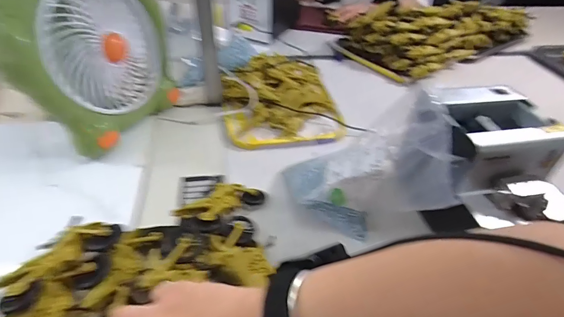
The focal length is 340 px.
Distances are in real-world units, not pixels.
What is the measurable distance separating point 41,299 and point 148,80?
356 mm

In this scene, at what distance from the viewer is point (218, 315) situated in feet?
0.825

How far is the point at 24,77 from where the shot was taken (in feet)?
1.346

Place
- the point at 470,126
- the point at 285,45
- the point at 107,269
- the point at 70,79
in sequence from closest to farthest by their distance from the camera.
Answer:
the point at 107,269 < the point at 470,126 < the point at 70,79 < the point at 285,45

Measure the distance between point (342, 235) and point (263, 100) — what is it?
0.930 ft

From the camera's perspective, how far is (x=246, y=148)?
1.744 feet

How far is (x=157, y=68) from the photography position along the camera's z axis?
1.878 feet

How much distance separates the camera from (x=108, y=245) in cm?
36.4

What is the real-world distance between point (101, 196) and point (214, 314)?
28.7cm

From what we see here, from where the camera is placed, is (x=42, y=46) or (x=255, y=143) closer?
(x=42, y=46)

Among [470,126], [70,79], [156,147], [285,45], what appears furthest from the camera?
[285,45]

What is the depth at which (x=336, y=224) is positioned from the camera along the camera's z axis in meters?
0.419

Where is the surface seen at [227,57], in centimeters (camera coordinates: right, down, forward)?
(-10.8, -20.1, 68.1)

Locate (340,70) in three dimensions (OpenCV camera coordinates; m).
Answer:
(0.140, -0.209, 0.799)

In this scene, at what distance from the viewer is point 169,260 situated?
340 millimetres

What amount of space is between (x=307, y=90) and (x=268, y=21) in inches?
10.67

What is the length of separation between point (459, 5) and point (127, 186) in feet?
3.151

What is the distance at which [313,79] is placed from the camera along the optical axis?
0.663 m

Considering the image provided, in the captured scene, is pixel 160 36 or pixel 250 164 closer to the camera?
pixel 250 164

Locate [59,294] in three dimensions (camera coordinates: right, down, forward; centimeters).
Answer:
(-21.3, 13.1, 33.1)

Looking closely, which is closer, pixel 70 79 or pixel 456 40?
pixel 70 79

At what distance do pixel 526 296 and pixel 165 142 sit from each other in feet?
1.605

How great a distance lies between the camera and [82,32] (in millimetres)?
456
